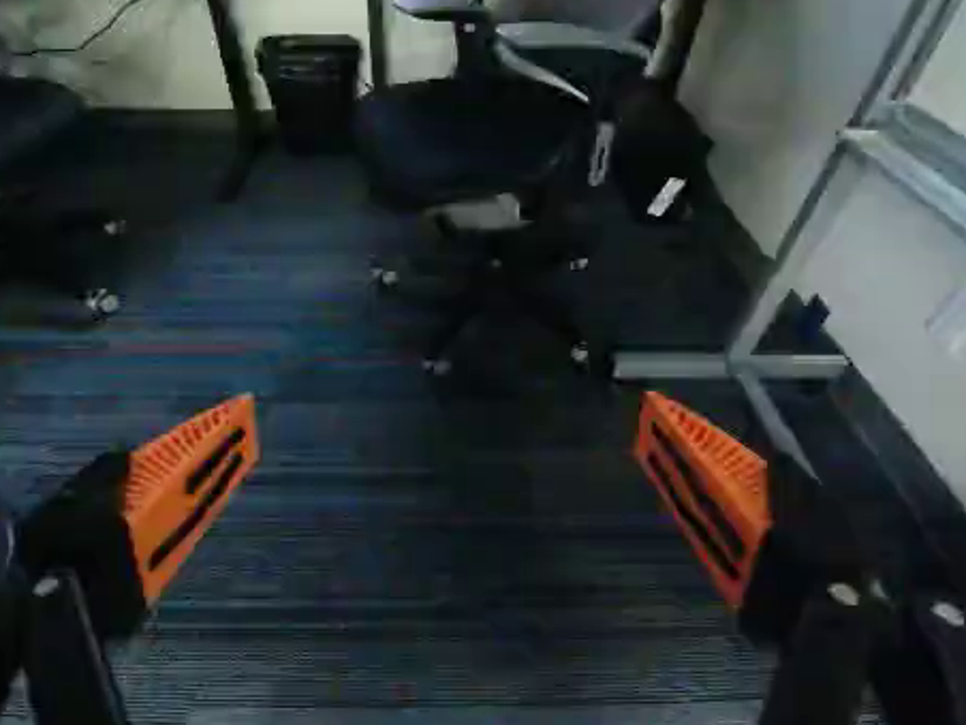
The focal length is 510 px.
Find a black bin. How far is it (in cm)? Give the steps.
Pixel: (310, 73)
Edge pixels: (308, 35), (308, 152)
Span in pixels = 152 - 35 = 117 px
Actual span: about 43.1 cm
Distance from the camera = focal length * actual span / span in pixels = 510 * 43.1 / 117 = 187.9 cm
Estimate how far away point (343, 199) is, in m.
1.84
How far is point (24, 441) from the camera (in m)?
1.11
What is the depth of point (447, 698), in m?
0.80
